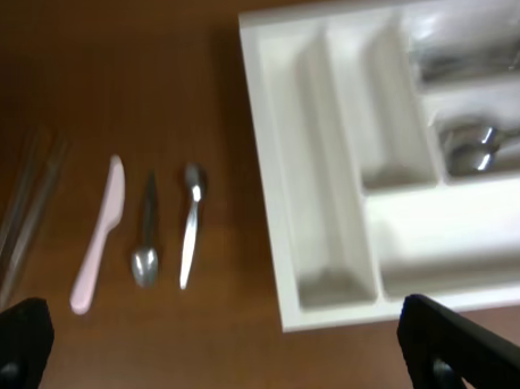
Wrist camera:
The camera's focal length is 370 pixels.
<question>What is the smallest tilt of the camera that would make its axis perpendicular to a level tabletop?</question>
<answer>13°</answer>
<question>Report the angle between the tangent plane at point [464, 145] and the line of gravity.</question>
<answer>83°</answer>
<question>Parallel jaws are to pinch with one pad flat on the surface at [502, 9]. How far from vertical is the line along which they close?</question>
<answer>84°</answer>
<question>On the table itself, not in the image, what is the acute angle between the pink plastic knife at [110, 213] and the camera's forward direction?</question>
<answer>11°</answer>
